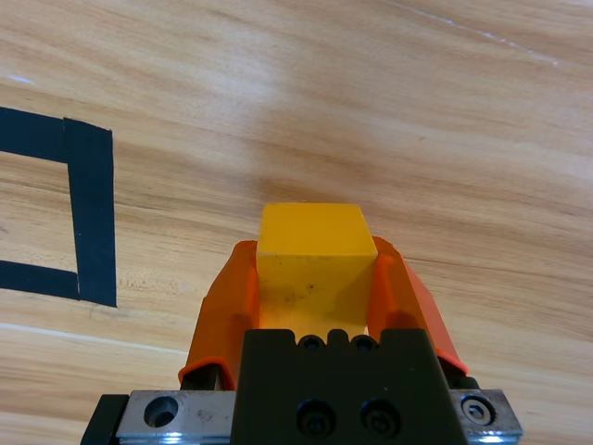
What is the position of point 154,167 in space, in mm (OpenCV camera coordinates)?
(-63, -28, 160)

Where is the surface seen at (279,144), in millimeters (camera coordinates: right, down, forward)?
(-7, -37, 155)

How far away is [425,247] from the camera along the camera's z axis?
181mm

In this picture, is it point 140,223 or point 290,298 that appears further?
point 140,223

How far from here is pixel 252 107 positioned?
0.147m

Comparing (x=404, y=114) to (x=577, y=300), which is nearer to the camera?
(x=404, y=114)

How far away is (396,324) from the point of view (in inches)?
3.99

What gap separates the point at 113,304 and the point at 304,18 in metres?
0.174

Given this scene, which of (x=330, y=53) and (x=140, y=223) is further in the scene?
(x=140, y=223)

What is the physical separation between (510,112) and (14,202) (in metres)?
0.225

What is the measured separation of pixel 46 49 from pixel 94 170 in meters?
0.049

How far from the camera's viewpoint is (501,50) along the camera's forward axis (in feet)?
0.445

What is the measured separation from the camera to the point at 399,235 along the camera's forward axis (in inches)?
7.02

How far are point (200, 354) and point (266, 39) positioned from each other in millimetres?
112

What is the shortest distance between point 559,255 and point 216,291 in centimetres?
17.5

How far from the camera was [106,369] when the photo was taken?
0.231 meters

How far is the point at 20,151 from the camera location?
156 millimetres

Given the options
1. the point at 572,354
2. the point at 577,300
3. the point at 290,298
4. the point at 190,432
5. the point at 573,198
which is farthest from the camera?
the point at 572,354

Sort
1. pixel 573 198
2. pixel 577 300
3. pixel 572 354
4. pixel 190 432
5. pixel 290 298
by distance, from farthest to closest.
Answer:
pixel 572 354 > pixel 577 300 > pixel 573 198 > pixel 290 298 > pixel 190 432

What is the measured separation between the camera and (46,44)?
0.135 m

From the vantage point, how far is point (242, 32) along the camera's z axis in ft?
0.436

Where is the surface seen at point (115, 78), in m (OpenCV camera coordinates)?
(-0.071, -0.060, 0.141)

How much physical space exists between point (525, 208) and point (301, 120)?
0.114 m
